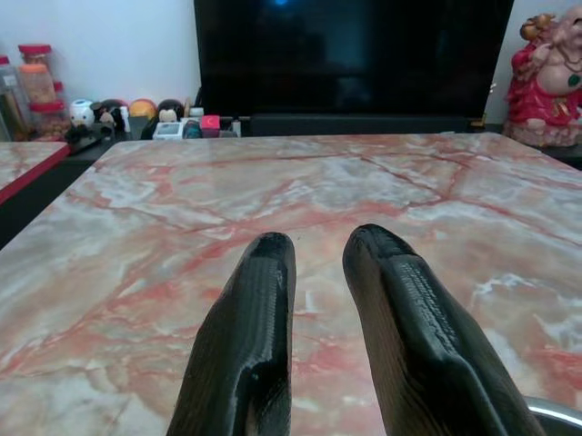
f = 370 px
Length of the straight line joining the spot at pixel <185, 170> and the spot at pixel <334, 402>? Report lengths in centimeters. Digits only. 48.8
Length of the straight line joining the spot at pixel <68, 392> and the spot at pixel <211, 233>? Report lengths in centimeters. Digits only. 22.4
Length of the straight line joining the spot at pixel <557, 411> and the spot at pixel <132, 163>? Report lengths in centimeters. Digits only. 67.5
